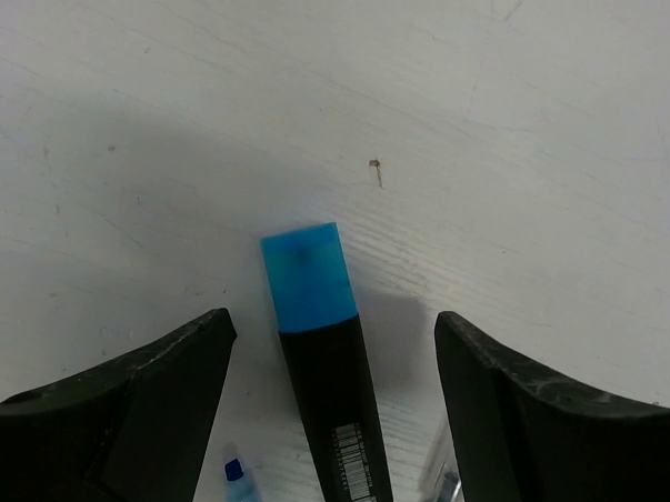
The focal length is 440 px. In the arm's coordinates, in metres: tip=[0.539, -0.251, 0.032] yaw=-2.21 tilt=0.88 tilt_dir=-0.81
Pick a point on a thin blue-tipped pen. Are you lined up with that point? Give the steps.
Thin blue-tipped pen: pixel (236, 489)
Going straight down, the gripper lands at: (331, 319)
Error right in the image ≈ -0.032 m
Error up in the image ≈ -0.059 m
Image right, in the arm's axes = (cos(yaw), sin(yaw)) = (cos(-2.21), sin(-2.21)) = (-0.597, -0.803)
Image up, in the arm's axes = (-sin(yaw), cos(yaw)) = (0.803, -0.597)
Move = error right × image right + error up × image up = -0.032 × (-0.597, -0.803) + (-0.059) × (0.803, -0.597) = (-0.028, 0.061) m
New position = tip + move = (0.539, -0.251) + (-0.028, 0.061) = (0.511, -0.190) m
Distance to move = √((-0.028)² + 0.061²) = 0.067 m
Lined up (within 0.02 m)? 0.067 ≥ 0.02, so no
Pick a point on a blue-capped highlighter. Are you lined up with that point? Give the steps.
Blue-capped highlighter: pixel (326, 389)
Going straight down, the gripper lands at: (331, 319)
Error right in the image ≈ -0.002 m
Error up in the image ≈ -0.023 m
Image right, in the arm's axes = (cos(yaw), sin(yaw)) = (cos(-2.21), sin(-2.21)) = (-0.597, -0.803)
Image up, in the arm's axes = (-sin(yaw), cos(yaw)) = (0.803, -0.597)
Move = error right × image right + error up × image up = -0.002 × (-0.597, -0.803) + (-0.023) × (0.803, -0.597) = (-0.017, 0.015) m
New position = tip + move = (0.539, -0.251) + (-0.017, 0.015) = (0.522, -0.236) m
Distance to move = √((-0.017)² + 0.015²) = 0.023 m
Lined up (within 0.02 m)? 0.023 ≥ 0.02, so no
